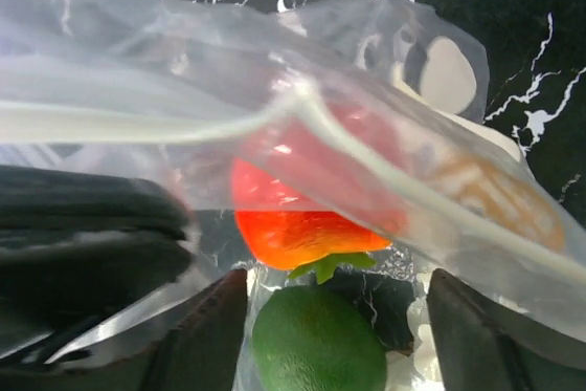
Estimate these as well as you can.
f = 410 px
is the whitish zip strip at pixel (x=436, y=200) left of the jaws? No
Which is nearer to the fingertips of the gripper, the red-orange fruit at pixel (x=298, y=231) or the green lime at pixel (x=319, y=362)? The red-orange fruit
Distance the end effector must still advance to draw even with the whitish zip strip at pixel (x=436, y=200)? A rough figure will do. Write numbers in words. Three centimetres
